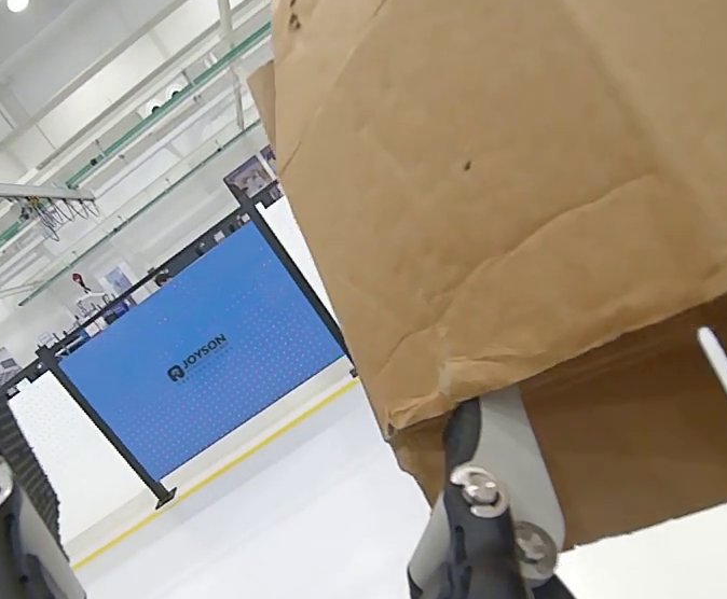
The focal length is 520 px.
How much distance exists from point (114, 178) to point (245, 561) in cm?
583.5

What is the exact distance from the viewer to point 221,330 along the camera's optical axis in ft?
9.147

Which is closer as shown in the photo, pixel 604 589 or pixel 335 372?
pixel 604 589

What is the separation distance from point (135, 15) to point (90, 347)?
421.1cm

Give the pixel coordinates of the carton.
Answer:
(558, 97)

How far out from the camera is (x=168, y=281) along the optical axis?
8.872 ft

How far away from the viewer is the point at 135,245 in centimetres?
604.4

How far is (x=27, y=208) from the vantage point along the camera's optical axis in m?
5.918

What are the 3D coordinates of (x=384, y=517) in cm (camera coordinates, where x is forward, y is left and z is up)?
(168.5, -7.6, -71.8)

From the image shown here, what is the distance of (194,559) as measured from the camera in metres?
1.996

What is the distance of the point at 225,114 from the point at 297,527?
6.035 meters

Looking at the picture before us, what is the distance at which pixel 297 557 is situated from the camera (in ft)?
5.584

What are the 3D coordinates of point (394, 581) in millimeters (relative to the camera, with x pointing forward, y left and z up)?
(1412, -94, -788)

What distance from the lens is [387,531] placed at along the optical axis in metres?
1.608

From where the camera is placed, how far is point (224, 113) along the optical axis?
670.0cm

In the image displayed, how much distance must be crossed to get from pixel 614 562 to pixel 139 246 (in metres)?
6.426
